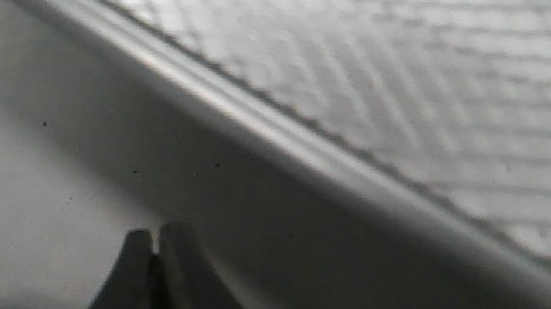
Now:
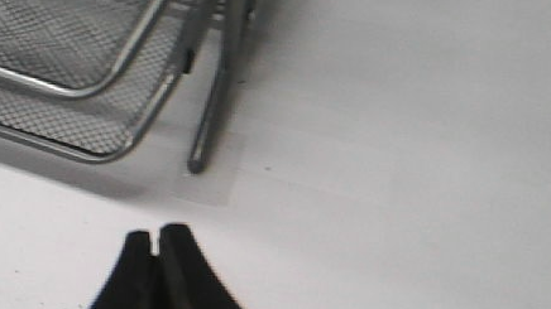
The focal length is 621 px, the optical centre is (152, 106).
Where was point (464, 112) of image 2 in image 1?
out of view
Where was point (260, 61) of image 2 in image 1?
out of view
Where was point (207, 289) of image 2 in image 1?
on the gripper
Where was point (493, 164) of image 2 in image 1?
out of view
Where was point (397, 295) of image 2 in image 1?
out of view
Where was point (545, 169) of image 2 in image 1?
out of view
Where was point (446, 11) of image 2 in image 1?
out of view
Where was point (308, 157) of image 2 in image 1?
out of view
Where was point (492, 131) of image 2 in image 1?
out of view
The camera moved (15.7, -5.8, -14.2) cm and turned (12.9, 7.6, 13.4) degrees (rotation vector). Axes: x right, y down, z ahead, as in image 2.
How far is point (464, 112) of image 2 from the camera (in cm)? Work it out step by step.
In image 1: out of view, so can't triangulate
Estimated depth ≈ 32.7 cm
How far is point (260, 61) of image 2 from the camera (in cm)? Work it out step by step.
In image 1: out of view, so can't triangulate
Estimated depth ≈ 35.2 cm
